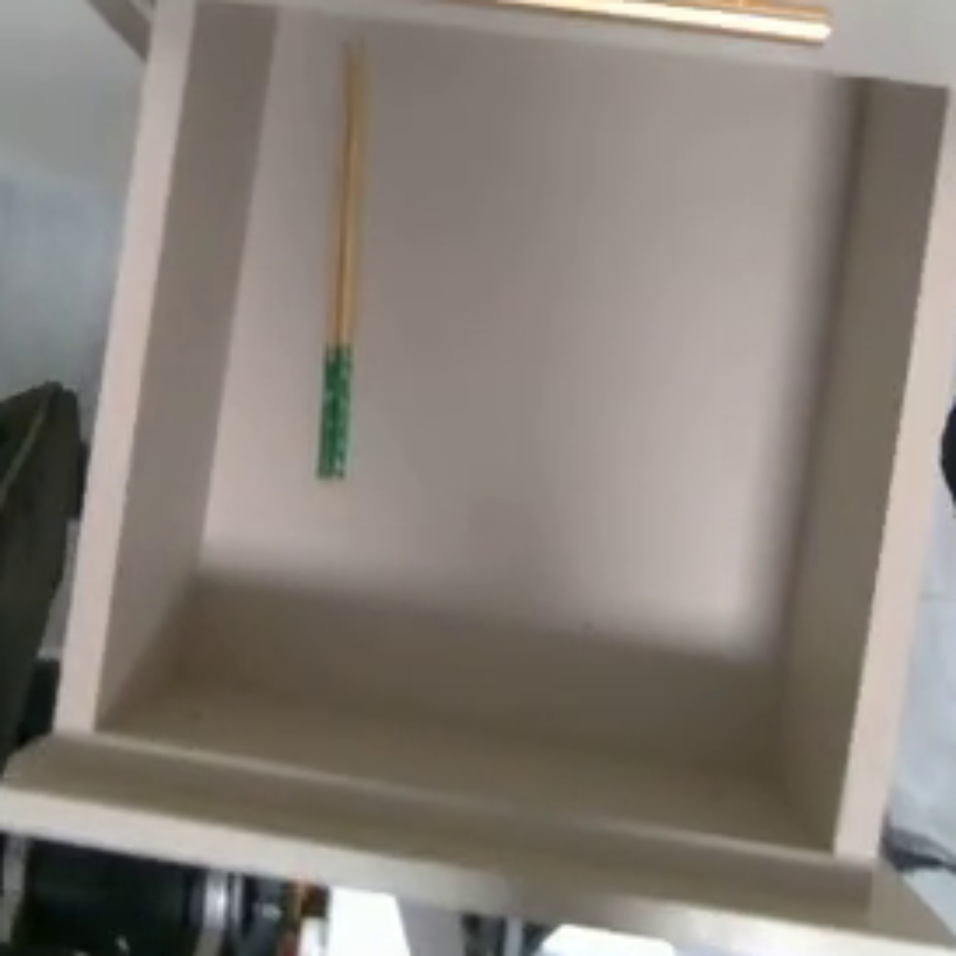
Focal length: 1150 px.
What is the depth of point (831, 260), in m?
0.583
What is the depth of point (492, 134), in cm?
60.3
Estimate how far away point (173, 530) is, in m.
0.584
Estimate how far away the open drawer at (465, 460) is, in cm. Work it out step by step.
Actual span ≈ 35.1 cm
Edge pixels: (98, 399), (923, 537)
Span in the image = √((923 - 98)² + (537 - 399)²) = 836 px
Distance = focal length × actual span / span in the image = 1150 × 35.1 / 836 = 48.3 cm
